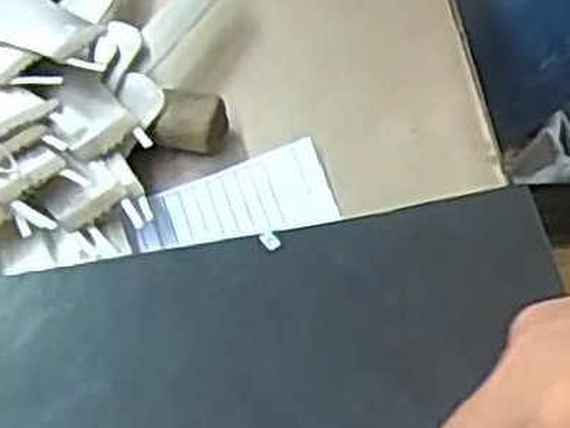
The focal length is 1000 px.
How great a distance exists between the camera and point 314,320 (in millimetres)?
336

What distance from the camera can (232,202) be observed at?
396 millimetres

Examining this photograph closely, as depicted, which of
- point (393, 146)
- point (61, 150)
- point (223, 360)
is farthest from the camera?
point (393, 146)

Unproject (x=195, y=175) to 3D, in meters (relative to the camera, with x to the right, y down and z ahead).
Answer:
(-0.036, -0.015, 0.403)

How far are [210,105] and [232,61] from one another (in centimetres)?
5.6

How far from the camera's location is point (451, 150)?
15.96 inches

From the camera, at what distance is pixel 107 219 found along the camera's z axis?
0.374 metres

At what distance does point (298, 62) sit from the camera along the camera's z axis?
0.447 meters

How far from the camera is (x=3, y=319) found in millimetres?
341

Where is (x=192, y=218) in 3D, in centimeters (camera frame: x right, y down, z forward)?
(-3.6, 0.2, 39.3)

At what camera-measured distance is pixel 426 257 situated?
0.348m

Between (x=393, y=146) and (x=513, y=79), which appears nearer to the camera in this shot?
(x=393, y=146)

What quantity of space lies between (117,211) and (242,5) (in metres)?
0.130

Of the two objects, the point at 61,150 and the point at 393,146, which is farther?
the point at 393,146

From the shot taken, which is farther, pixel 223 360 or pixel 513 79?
pixel 513 79

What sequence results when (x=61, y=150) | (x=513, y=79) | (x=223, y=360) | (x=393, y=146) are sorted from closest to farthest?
(x=223, y=360)
(x=61, y=150)
(x=393, y=146)
(x=513, y=79)

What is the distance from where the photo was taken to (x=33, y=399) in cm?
32.3

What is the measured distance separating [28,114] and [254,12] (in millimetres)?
131

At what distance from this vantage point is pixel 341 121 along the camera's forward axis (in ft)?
1.380

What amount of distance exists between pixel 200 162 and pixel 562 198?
0.656 m

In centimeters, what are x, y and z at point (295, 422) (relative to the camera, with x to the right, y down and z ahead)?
(0.3, 6.6, 31.4)

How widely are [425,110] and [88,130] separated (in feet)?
0.451

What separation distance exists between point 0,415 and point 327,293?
0.116 meters
